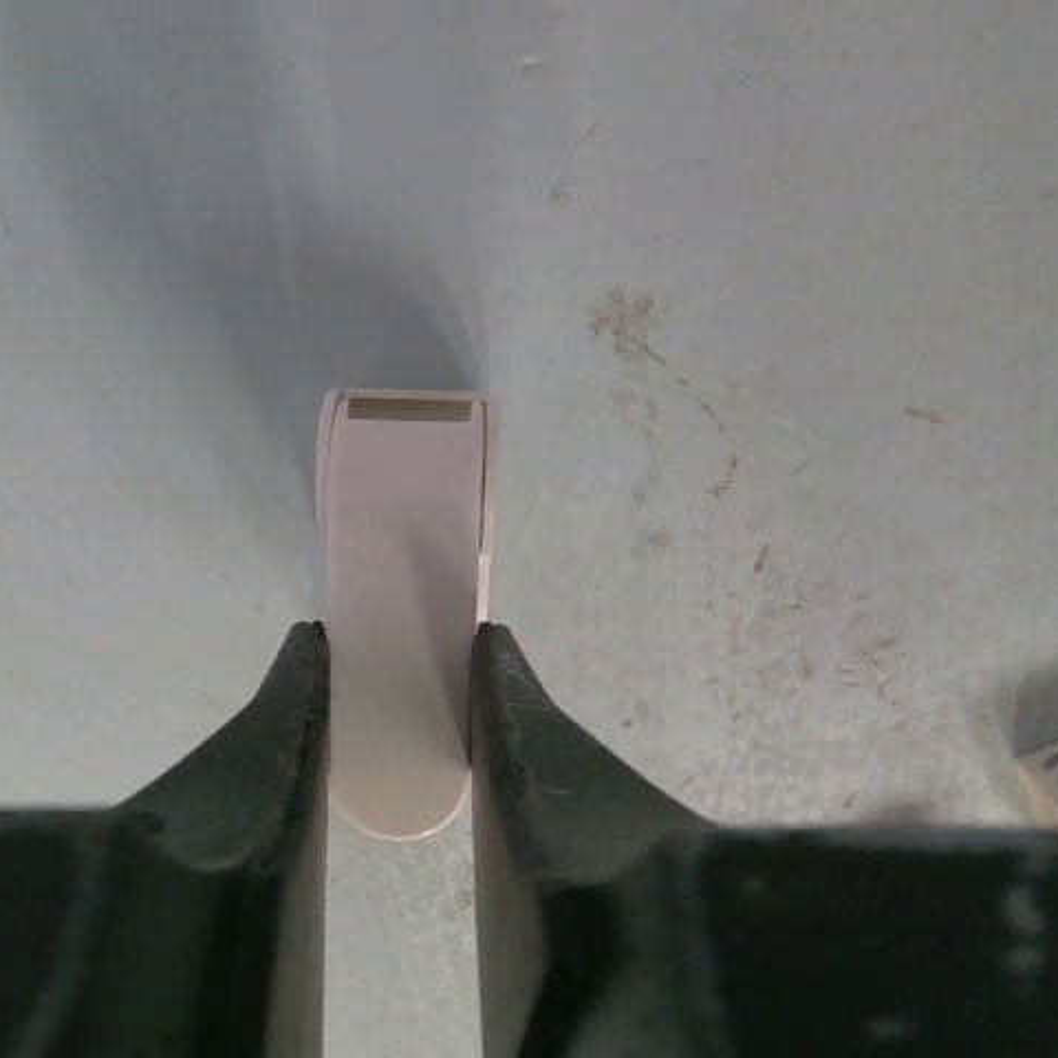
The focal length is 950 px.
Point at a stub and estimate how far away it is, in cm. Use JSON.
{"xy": [406, 554], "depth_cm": 13.7}
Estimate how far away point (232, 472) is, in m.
0.17
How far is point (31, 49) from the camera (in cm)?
14.0
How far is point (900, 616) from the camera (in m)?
0.18
